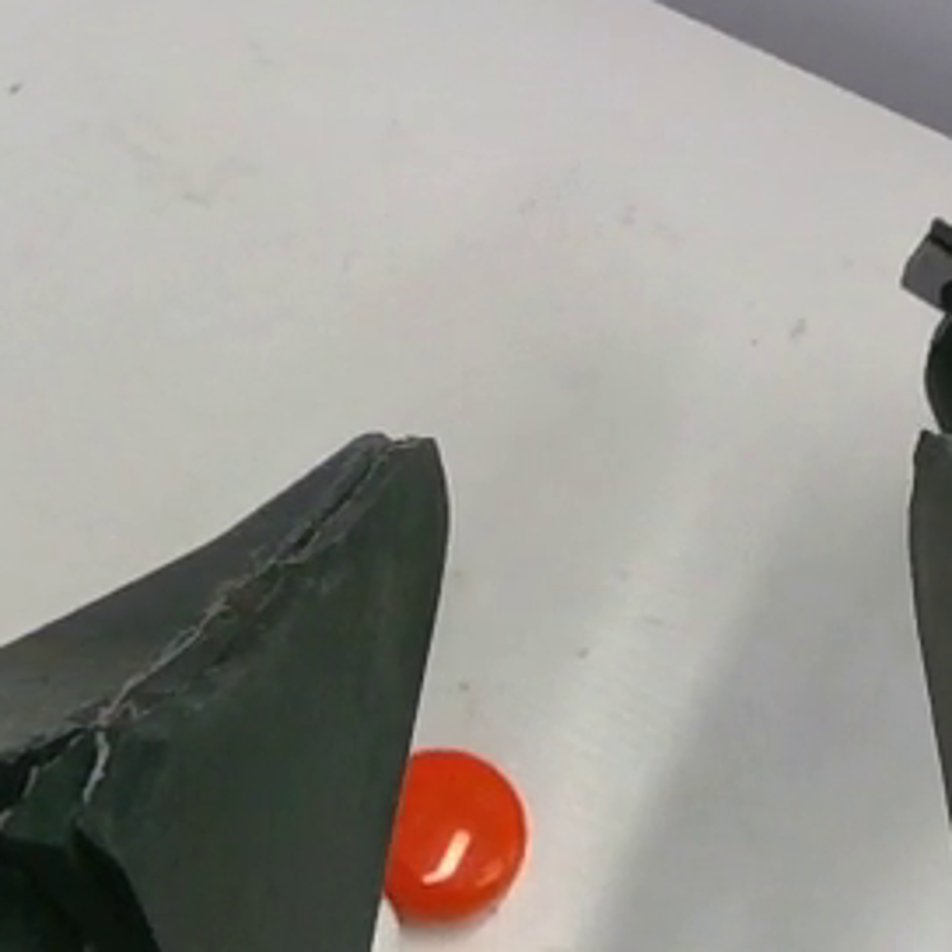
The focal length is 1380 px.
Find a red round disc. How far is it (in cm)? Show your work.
Position in the image: (449, 834)
Endpoints: (447, 922), (475, 753)
Size in the image = √((475 − 447)² + (922 − 753)²) = 171 px
Actual size ≈ 4.7 cm
Distance = focal length × actual size ÷ size in the image = 1380 × 4.7 ÷ 171 = 37.9 cm
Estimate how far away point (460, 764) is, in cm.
40.5
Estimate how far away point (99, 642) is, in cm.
8.8
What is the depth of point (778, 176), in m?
0.689
